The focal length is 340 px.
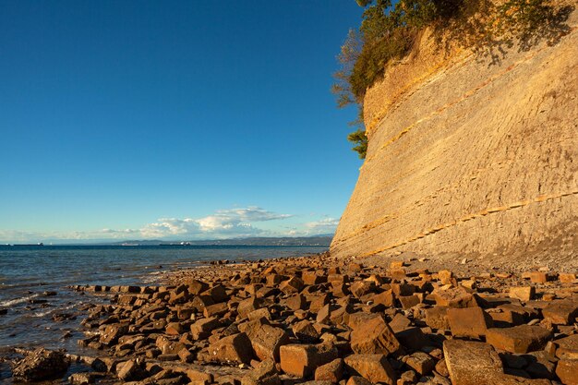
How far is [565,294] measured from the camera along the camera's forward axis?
802 centimetres

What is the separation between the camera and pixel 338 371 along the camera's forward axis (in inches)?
183

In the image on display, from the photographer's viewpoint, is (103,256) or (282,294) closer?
(282,294)

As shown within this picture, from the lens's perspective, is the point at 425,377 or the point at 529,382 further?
the point at 425,377

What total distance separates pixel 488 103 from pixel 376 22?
10502 mm

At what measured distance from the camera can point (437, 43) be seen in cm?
2123

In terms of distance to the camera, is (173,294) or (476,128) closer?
(173,294)

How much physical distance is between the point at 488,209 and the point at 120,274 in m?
25.4

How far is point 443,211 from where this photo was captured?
1619 centimetres

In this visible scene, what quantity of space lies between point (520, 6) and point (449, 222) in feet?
36.9

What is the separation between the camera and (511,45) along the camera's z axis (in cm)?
1716

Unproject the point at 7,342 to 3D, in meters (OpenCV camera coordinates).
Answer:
(-7.11, 3.78, 8.58)

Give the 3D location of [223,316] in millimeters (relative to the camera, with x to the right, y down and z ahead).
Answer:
(-1677, 3188, 8742)

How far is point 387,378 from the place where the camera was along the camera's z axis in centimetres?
444

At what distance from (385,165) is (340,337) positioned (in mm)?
19513

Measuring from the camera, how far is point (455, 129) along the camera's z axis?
1858cm

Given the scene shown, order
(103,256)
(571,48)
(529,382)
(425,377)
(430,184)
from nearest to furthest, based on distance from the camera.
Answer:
(529,382), (425,377), (571,48), (430,184), (103,256)

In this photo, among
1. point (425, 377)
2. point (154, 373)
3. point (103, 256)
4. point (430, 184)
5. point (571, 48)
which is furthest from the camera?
point (103, 256)

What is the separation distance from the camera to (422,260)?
1560 centimetres

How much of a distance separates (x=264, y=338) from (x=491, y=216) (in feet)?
38.7

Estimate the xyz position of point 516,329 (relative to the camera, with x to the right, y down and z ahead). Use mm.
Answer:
(3519, 2113, 5246)

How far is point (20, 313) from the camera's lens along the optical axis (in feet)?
39.4

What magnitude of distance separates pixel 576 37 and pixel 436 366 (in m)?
16.7
